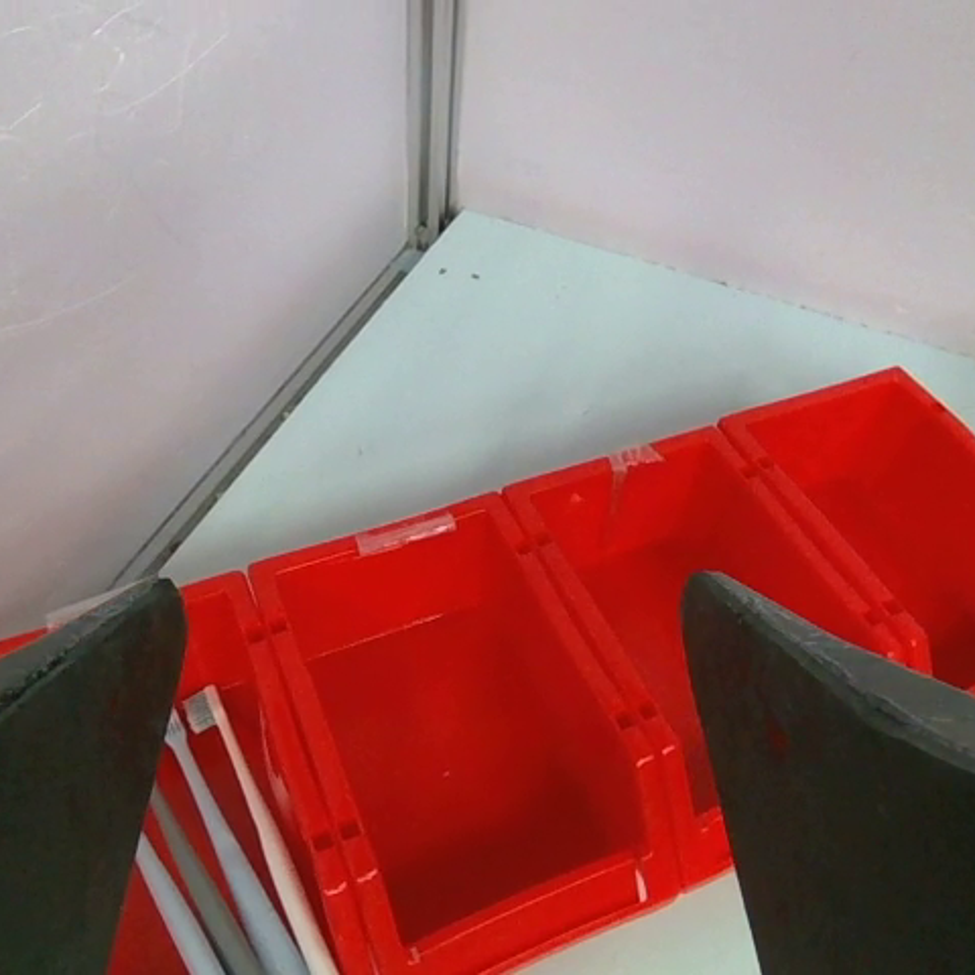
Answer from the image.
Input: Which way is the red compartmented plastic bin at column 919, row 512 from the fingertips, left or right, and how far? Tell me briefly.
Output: Roughly 26.4 centimetres right for the red compartmented plastic bin at column 919, row 512.
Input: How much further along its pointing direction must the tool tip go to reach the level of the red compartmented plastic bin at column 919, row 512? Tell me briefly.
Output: Approximately 21.4 centimetres.
